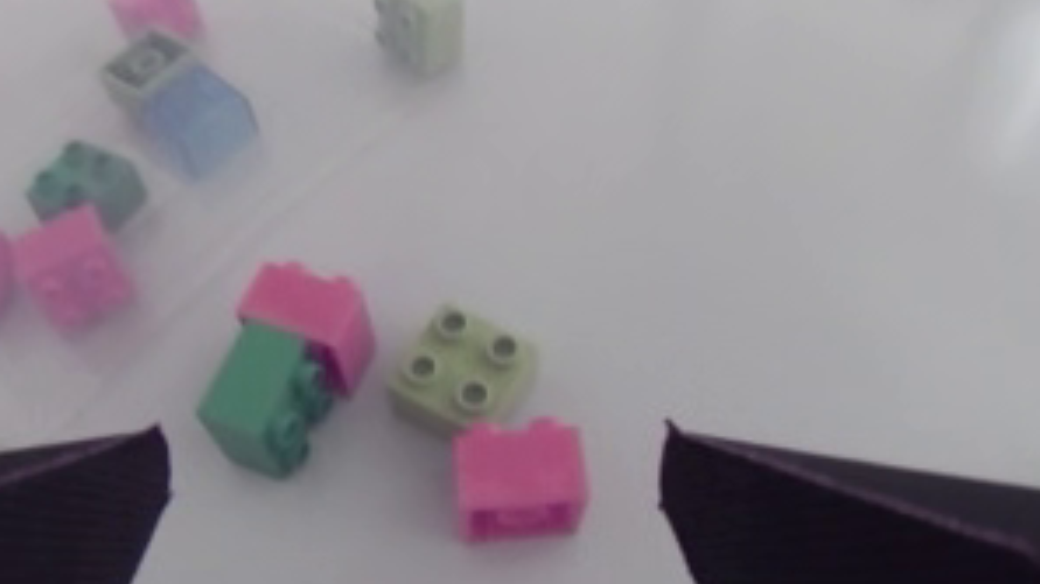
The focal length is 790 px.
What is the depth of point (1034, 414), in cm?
19.9
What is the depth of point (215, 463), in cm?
22.4
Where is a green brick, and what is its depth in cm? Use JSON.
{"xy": [463, 375], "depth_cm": 21.3}
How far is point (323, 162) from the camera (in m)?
0.29
